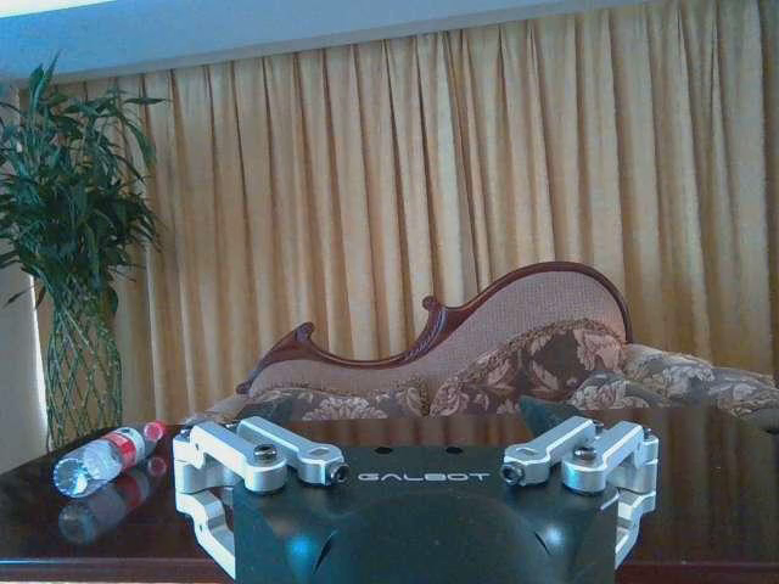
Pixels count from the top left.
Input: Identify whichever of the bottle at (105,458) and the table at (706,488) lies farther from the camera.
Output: bottle
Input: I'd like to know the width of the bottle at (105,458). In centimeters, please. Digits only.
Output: 6.2
